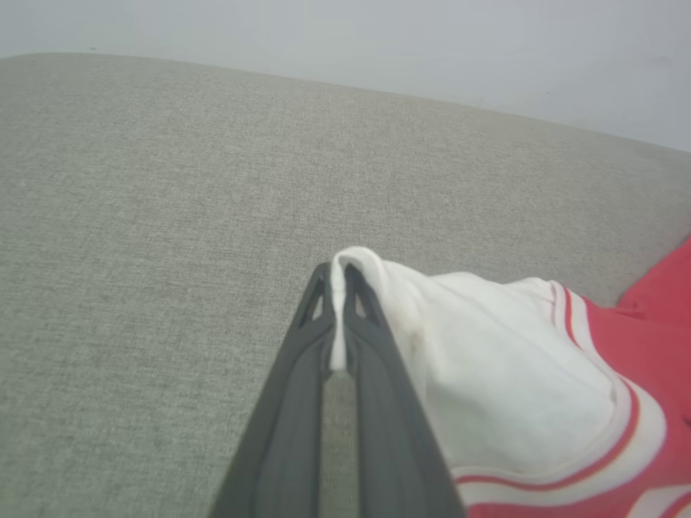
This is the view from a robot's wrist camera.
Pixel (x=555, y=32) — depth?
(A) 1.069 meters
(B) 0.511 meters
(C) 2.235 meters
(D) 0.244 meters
B
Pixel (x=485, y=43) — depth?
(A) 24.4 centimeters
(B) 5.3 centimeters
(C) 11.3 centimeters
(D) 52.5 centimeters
D
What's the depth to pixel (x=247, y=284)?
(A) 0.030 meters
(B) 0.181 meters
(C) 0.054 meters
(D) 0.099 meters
B
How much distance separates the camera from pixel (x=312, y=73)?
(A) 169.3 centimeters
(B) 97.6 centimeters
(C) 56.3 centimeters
C
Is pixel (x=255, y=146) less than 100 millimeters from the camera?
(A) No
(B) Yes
A
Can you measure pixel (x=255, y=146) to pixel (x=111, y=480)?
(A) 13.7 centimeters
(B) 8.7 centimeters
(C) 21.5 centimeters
C
